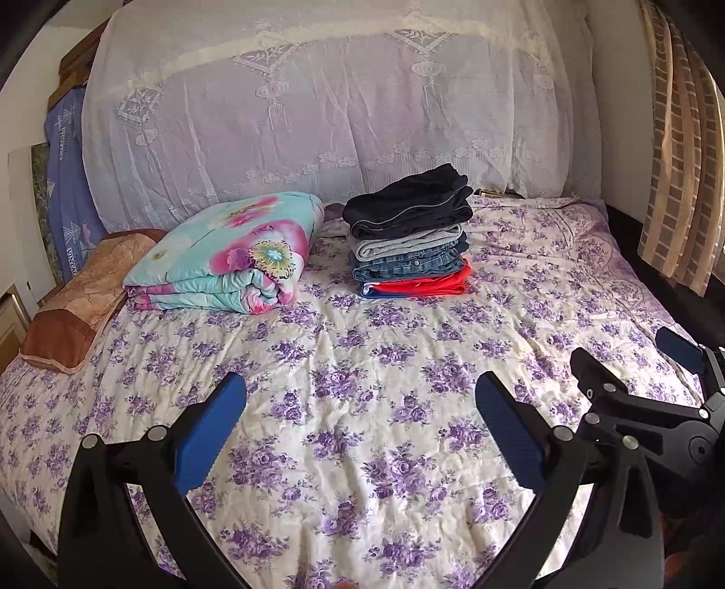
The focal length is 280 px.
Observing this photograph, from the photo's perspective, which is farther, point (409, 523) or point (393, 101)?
point (393, 101)

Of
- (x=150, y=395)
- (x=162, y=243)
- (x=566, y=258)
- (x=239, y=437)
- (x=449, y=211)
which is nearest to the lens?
(x=239, y=437)

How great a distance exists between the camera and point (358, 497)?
236 mm

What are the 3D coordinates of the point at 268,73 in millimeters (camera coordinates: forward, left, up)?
(570, 259, 634)

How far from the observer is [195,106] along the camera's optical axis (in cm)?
57.8

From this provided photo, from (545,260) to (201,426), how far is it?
80.3 centimetres

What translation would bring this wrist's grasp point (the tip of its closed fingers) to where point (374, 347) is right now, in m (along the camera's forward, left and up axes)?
(0.299, -0.024, -0.043)

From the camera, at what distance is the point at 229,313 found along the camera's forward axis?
504mm

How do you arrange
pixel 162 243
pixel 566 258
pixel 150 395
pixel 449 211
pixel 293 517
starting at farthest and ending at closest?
pixel 566 258
pixel 162 243
pixel 449 211
pixel 150 395
pixel 293 517

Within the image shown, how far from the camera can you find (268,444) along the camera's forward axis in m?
0.28

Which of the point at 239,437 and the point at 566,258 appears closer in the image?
the point at 239,437

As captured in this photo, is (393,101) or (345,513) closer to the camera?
(345,513)

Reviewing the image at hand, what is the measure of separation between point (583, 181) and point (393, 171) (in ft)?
2.32

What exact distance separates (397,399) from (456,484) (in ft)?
0.46

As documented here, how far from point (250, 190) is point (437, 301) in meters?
0.64

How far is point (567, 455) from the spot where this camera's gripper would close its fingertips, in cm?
9.8

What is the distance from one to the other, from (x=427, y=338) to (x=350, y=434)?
0.669 ft

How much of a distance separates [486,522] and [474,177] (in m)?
0.81

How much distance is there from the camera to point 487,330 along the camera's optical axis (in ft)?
1.45

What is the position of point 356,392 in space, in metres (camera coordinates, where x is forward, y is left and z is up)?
(0.362, 0.005, -0.128)

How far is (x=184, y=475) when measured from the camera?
5.6 cm

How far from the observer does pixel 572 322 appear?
0.44 metres

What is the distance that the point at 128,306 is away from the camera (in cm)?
50.3

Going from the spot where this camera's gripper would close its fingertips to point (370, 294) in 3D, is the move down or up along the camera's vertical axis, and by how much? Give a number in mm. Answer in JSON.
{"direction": "up", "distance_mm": 40}

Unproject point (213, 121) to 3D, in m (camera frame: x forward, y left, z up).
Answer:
(0.621, 0.433, 0.520)

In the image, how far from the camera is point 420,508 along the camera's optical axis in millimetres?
222

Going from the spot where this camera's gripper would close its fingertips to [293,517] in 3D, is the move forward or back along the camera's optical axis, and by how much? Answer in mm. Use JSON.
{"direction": "forward", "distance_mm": 77}
